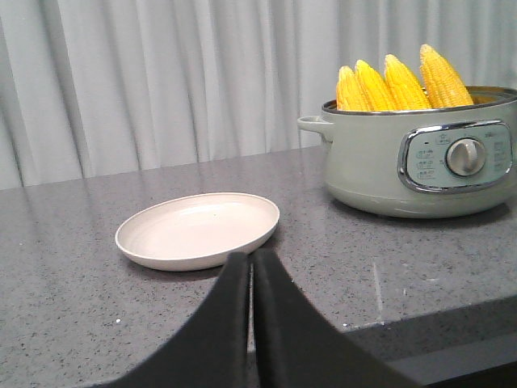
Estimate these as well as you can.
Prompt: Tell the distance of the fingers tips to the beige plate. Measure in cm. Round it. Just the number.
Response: 41

